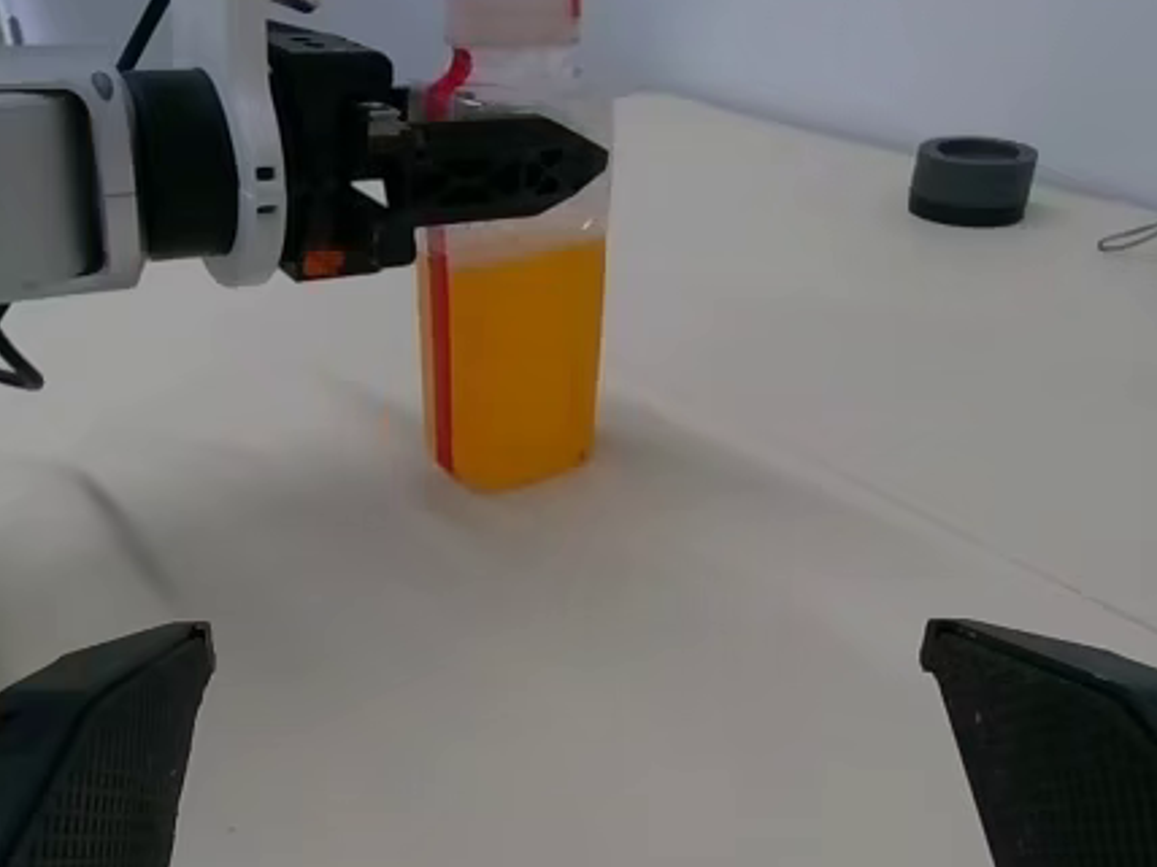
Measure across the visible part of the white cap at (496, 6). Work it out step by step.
True size ≈ 3.9 cm
Endpoints: (450, 6), (579, 6)
Size in pixels = 579 - 450 = 129 px
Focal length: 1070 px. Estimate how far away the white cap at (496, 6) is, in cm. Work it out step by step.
Depth = focal length · true size / size in pixels = 1070 · 3.9 / 129 = 32.3 cm
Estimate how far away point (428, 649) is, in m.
0.303
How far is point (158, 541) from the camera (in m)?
0.357
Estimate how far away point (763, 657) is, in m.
0.292
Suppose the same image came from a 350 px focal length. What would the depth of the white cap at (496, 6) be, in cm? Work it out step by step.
Depth = focal length · true size / size in pixels = 350 · 3.9 / 129 = 10.6 cm
